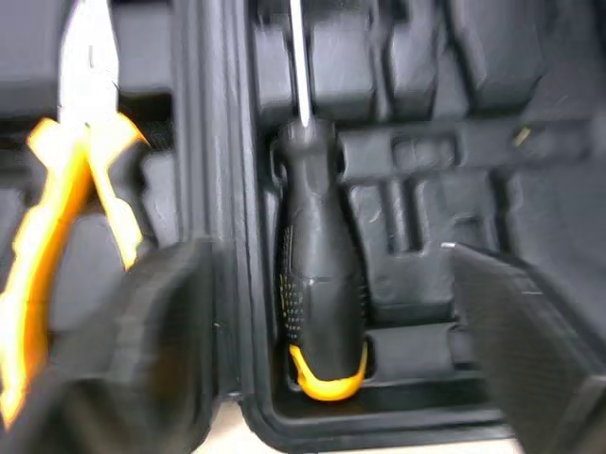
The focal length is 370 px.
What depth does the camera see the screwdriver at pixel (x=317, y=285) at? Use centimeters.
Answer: 10.5 centimetres
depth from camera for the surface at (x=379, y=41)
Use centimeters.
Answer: 13.3 centimetres
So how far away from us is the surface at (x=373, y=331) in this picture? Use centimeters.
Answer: 11.3 centimetres
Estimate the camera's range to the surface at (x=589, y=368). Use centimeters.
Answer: 5.6 centimetres
